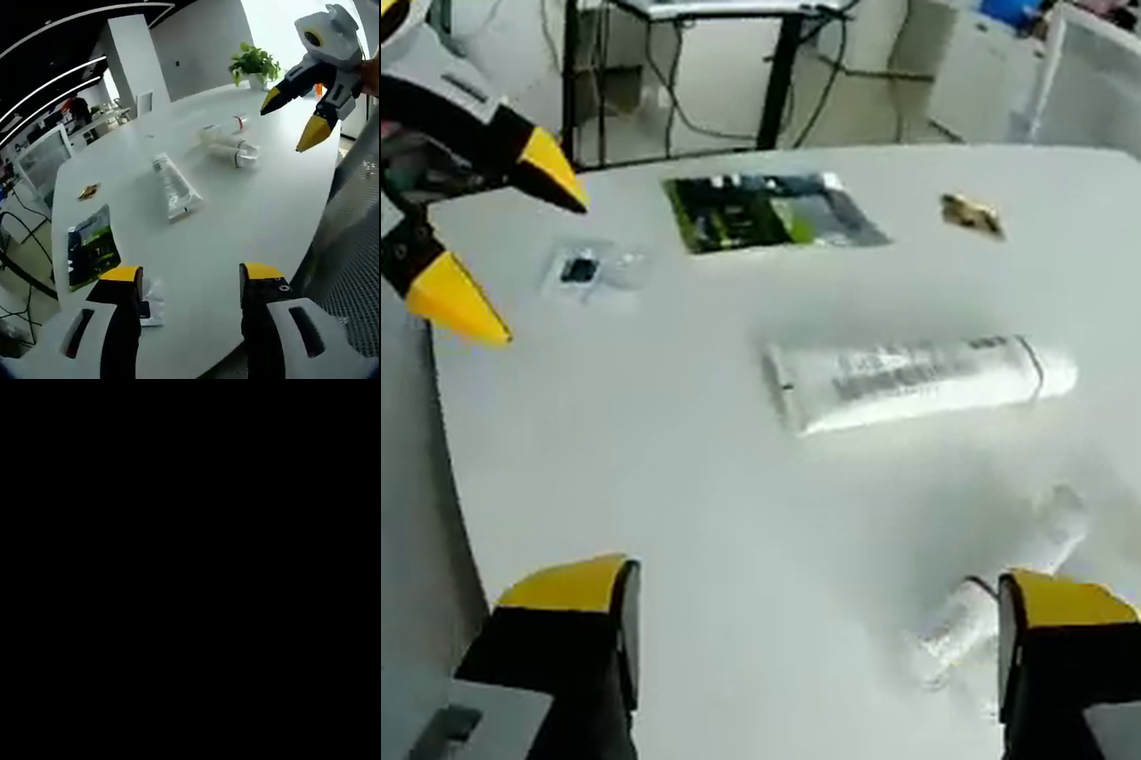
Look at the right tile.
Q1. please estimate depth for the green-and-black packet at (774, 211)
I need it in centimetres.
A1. Roughly 42.4 centimetres.

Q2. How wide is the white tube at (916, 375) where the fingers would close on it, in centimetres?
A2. Roughly 4.0 centimetres.

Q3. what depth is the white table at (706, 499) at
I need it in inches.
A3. Roughly 9.1 inches.

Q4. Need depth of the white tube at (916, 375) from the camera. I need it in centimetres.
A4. Roughly 29.1 centimetres.

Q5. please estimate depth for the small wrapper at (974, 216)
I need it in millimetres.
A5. Roughly 510 millimetres.

